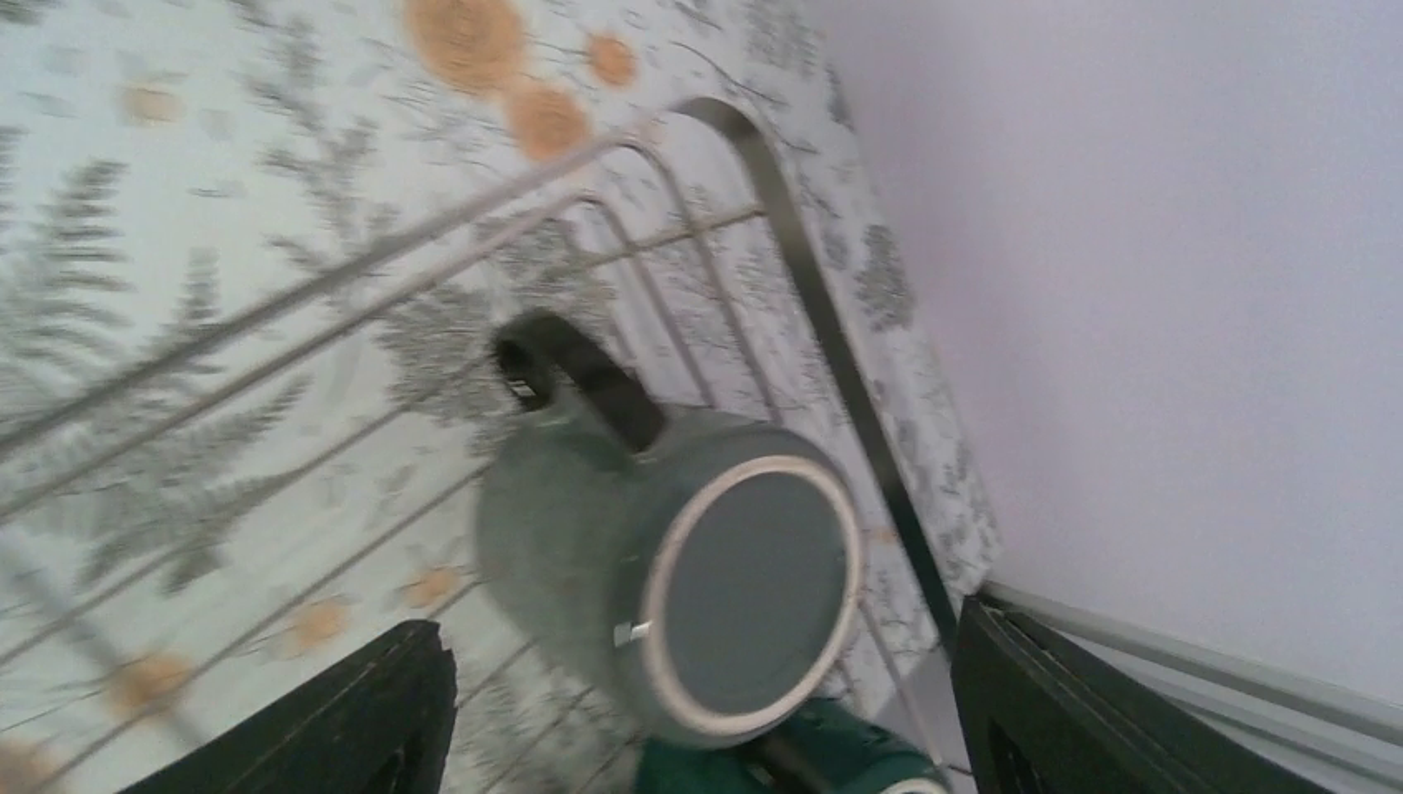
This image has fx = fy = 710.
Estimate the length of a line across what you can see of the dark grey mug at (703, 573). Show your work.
Actual size ≈ 11.6 cm
Endpoints: (491, 468), (843, 643)
Size in the image = sqrt((843 - 491)^2 + (643 - 468)^2) = 393 px
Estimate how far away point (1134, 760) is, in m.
0.061
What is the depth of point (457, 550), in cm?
24.8
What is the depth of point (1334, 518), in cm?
28.7
